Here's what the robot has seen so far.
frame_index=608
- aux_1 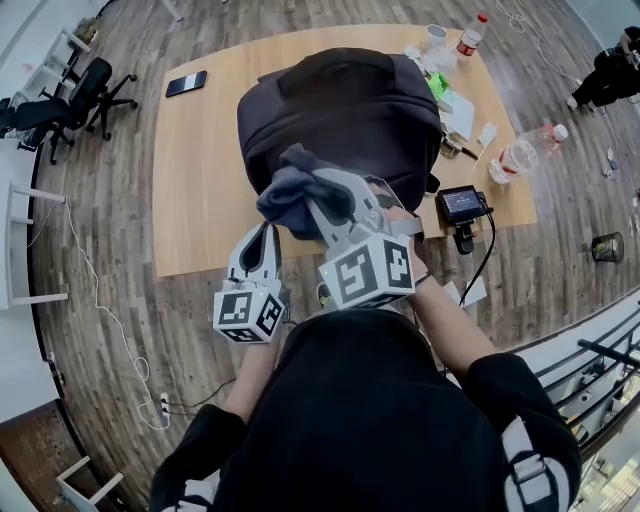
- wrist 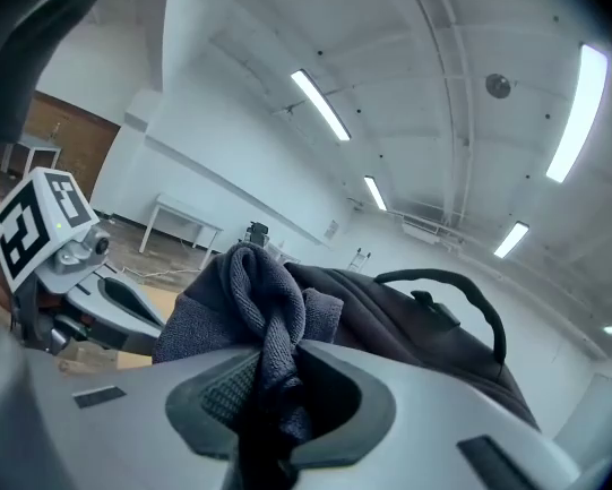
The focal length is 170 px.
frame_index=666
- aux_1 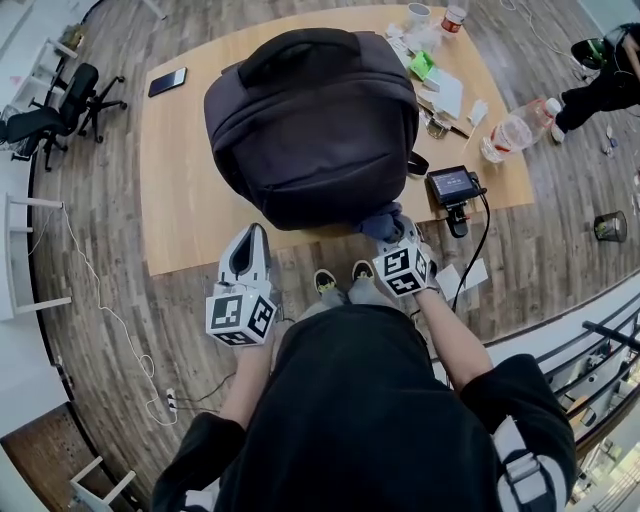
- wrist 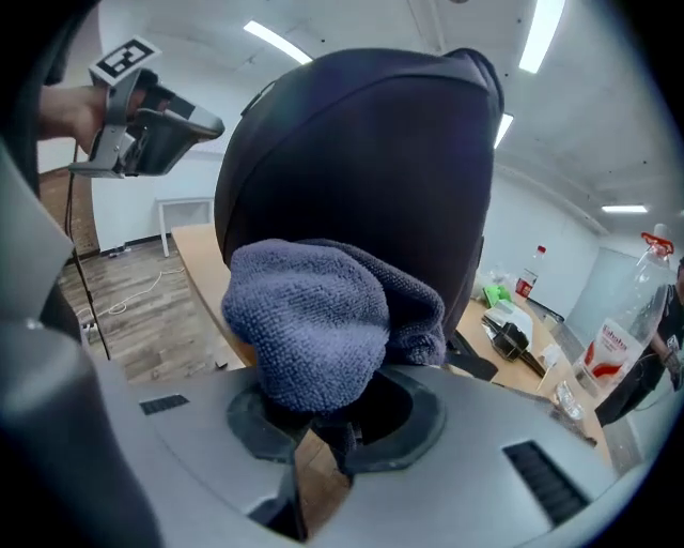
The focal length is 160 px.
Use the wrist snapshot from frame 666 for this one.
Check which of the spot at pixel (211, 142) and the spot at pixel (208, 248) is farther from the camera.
the spot at pixel (211, 142)
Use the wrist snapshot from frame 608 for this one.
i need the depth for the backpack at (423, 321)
roughly 0.15 m
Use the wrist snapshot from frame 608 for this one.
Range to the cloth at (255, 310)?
roughly 0.10 m
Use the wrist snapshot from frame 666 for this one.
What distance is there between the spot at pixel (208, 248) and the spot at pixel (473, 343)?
roughly 0.59 m
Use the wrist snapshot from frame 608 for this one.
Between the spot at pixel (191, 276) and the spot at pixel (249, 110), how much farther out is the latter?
roughly 0.61 m
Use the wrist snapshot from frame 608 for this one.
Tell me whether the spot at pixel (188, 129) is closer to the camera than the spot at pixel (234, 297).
no
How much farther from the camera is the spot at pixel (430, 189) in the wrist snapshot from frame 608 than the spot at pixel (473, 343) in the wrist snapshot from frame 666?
2.96 m
